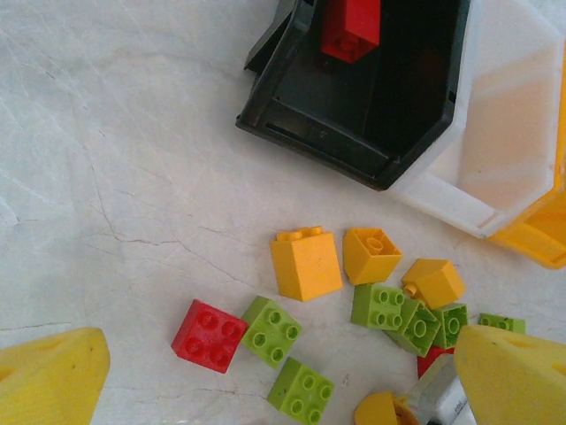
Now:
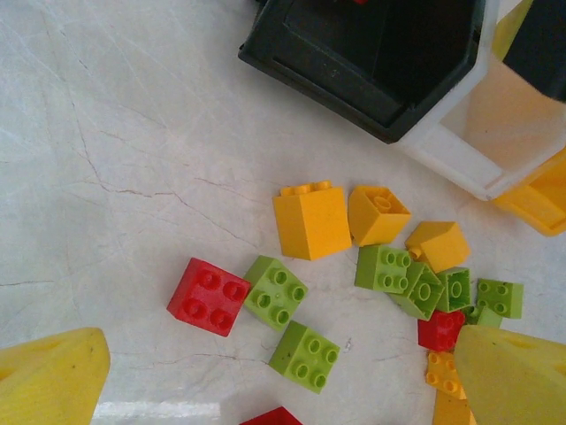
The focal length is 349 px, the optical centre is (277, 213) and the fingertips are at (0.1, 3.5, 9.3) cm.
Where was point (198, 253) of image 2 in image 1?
[200, 295]
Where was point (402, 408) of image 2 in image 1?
out of view
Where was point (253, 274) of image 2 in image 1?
[250, 315]
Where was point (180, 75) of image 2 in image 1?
[185, 136]
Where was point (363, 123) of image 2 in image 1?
[353, 174]
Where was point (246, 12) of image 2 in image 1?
[244, 80]
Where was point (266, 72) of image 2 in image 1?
[260, 136]
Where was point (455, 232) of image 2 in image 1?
[448, 270]
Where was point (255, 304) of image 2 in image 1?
[250, 342]
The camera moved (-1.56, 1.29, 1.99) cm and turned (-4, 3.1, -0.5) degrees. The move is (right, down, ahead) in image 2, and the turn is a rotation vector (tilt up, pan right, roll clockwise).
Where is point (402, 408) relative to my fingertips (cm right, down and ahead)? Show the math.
In image 1: out of view, so can't triangulate
Estimated depth ≈ 28.0 cm
Right of the camera ≈ 10.2 cm
Down from the camera ≈ 15.9 cm
From the fingertips = (right, down, depth) - fingertips = (10.2, 15.9, 28.0) - (0.1, 3.5, 9.3) = (10.1, 12.4, 18.7) cm
Between the fingers? no
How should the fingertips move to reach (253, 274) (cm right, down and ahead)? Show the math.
In image 1: (250, 315)
Lens distortion: small
With the camera's turn undone = (250, 315) rotated by (4, -3.1, 0.5) degrees = (231, 289)
Shift in x = 231 - 253 = -22 px
Pixels from centre = 231 - 277 = -46 px
Depth = (focal length · move right - pixels from centre · move ahead) / shift = (349 · (-1.56) - (-46) · 1.99) / (-22) = (-544.44 - (-91.54)) / (-22) = -452.9 / (-22) = 20.6 cm
Right of the camera = (x - centre x) · depth / focal length = (253 - 277) · 20.6 / 349 = -1.4 cm
Down from the camera = (y - centre y) · depth / focal length = (274 - 213) · 20.6 / 349 = 3.6 cm
From the fingertips = (right, down, depth) - fingertips = (-1.4, 3.6, 20.6) - (0.1, 3.5, 9.3) = (-1.5, 0.1, 11.3) cm
Between the fingers? no
